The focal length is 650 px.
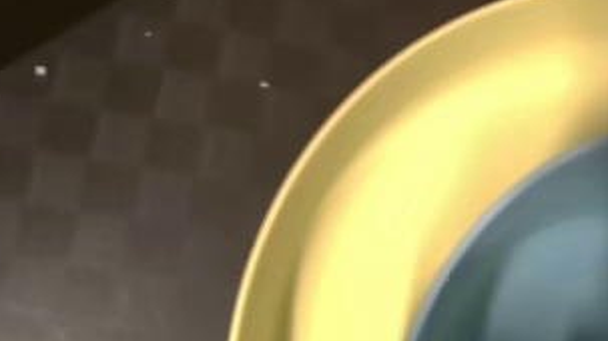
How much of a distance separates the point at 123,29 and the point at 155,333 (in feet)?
0.245

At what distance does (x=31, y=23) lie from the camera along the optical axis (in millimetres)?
165

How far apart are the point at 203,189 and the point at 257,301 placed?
0.035 m

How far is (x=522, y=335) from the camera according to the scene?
14.2 cm

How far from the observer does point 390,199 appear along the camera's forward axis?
0.495ft

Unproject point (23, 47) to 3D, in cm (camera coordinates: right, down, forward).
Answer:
(-6.6, -2.9, 16.6)

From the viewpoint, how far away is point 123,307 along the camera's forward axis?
0.509 feet

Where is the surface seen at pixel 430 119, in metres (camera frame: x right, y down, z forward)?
(0.030, -0.012, 0.152)

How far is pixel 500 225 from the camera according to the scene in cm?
14.6

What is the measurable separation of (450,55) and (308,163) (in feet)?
0.135

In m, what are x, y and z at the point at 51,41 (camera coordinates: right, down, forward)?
(-0.060, -0.031, 0.168)

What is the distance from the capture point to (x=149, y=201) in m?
0.160

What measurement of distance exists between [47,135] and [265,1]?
0.204 feet

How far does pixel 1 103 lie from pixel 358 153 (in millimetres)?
87

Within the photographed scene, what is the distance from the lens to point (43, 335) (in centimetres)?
15.4

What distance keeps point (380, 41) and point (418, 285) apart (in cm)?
6.2

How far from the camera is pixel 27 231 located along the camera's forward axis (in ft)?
0.522

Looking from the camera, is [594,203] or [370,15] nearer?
[594,203]

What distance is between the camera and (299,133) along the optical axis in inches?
6.38

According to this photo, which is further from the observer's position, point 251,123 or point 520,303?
point 251,123
